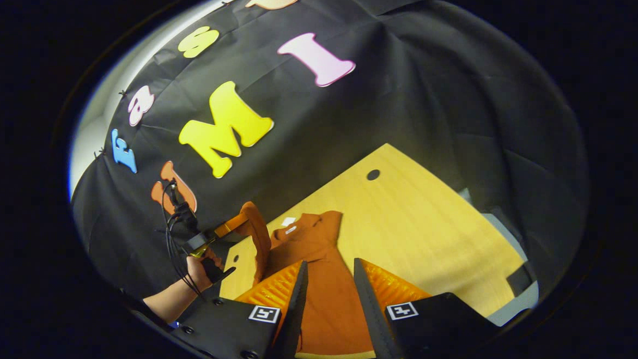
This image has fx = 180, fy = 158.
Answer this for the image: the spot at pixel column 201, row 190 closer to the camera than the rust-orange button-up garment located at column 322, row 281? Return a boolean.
False
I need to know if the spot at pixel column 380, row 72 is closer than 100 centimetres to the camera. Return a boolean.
True
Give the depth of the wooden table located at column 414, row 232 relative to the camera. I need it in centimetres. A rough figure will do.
35
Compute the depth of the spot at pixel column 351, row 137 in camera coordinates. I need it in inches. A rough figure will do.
27
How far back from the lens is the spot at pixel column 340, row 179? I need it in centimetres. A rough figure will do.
74
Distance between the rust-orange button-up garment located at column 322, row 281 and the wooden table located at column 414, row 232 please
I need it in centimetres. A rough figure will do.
28
